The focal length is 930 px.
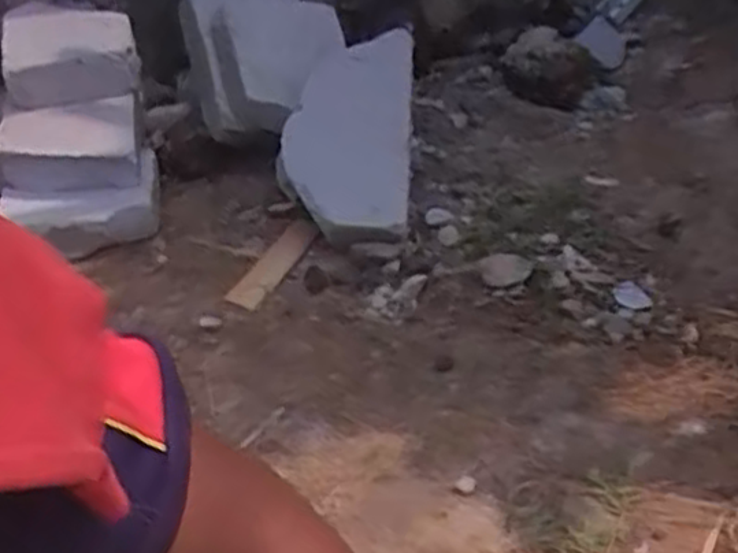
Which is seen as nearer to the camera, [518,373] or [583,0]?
[518,373]

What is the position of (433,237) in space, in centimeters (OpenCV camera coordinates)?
(9.6, -5.8, 138.7)

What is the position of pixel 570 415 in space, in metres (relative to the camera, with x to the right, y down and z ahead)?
(0.230, 0.159, 1.067)

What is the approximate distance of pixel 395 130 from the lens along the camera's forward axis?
143.8 centimetres

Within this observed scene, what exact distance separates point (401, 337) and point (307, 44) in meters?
0.576

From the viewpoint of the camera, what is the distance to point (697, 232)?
1.382 metres

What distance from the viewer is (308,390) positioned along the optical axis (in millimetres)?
1136

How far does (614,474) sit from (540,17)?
1010mm

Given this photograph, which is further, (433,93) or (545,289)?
(433,93)

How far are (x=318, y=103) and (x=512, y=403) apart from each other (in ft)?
2.052

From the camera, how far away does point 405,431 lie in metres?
1.048

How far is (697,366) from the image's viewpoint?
1135 millimetres

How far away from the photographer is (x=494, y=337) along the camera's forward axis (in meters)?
1.211

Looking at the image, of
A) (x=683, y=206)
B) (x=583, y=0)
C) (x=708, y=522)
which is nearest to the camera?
(x=708, y=522)

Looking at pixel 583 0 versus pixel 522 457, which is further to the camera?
pixel 583 0

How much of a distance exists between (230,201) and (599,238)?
0.586 m

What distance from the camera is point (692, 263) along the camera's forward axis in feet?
4.193

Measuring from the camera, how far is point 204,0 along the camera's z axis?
59.07 inches

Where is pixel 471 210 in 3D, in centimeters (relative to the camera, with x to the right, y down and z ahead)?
(16.0, -10.3, 144.4)

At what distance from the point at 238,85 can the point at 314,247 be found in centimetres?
29.0

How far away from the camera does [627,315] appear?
1.211 metres

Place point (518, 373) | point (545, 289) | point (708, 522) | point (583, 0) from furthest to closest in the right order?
point (583, 0) → point (545, 289) → point (518, 373) → point (708, 522)

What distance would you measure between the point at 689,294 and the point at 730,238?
15.4 centimetres
